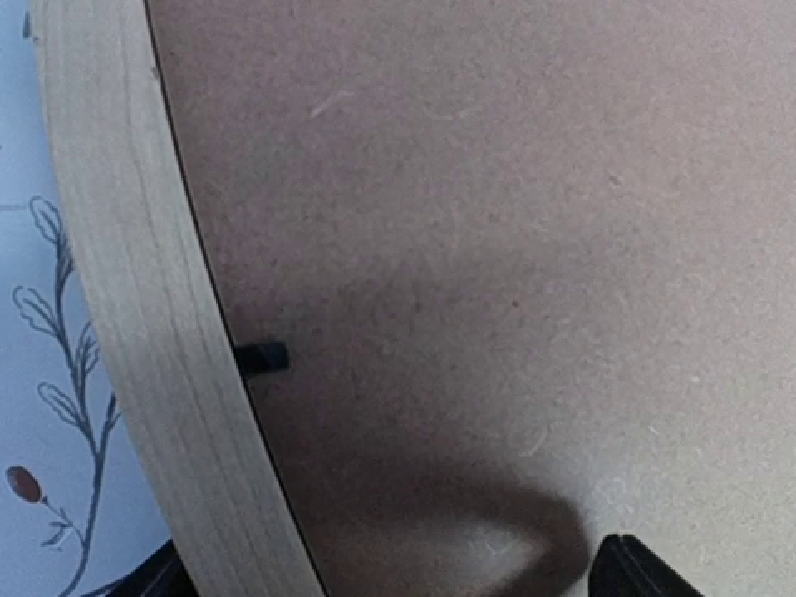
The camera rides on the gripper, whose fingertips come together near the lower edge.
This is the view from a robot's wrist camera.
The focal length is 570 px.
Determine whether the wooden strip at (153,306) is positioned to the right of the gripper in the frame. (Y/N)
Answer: N
